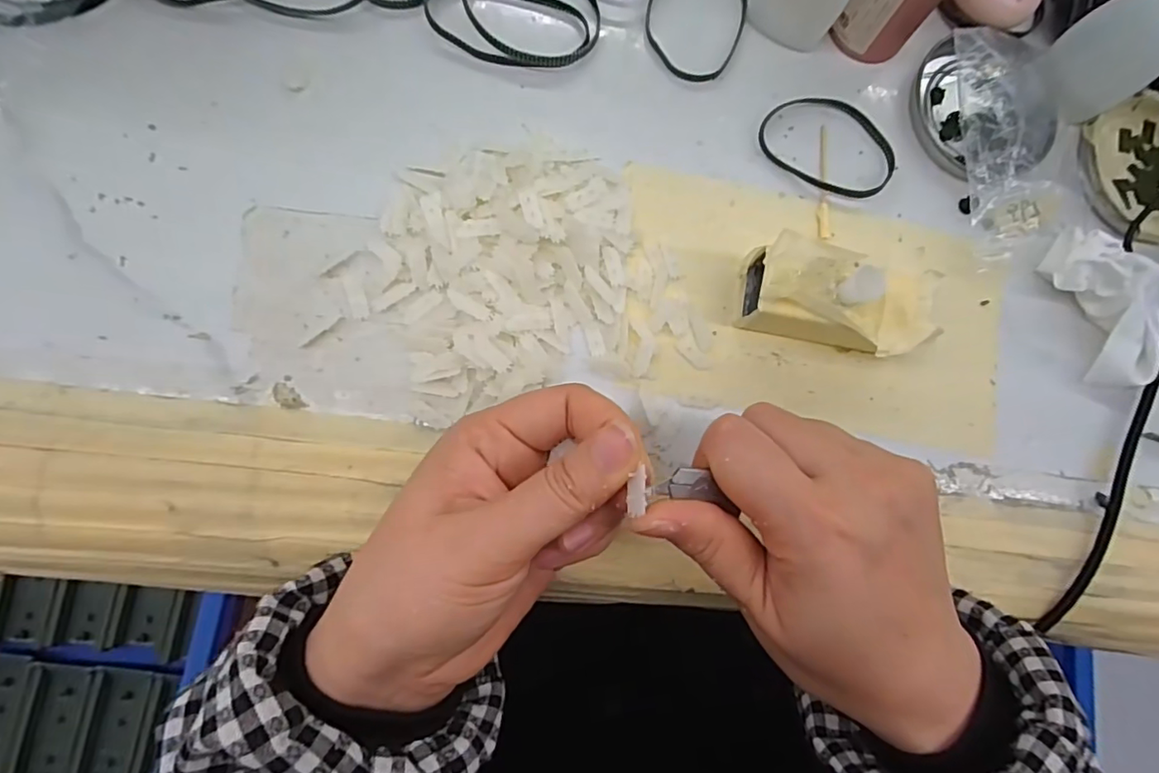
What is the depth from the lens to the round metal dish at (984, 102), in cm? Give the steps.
Edge pixels: (984, 27), (984, 175)
True size across the line of sight ~ 7.5 cm
Size in the image = 175 - 27 = 148 px
Focal length ~ 560 px
Depth = focal length * true size / size in the image = 560 * 7.5 / 148 = 28.4 cm
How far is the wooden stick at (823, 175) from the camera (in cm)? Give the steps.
Edge pixels: (819, 127), (824, 240)
True size across the line of sight ~ 5.6 cm
Size in the image = sqrt((824 - 819)**2 + (240 - 127)**2) = 113 px
Depth = focal length * true size / size in the image = 560 * 5.6 / 113 = 27.8 cm
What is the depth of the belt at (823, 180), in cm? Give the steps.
Edge pixels: (767, 113), (893, 176)
True size across the line of sight ~ 7.0 cm
Size in the image = sqrt((893 - 767)**2 + (176 - 113)**2) = 141 px
Depth = focal length * true size / size in the image = 560 * 7.0 / 141 = 27.8 cm
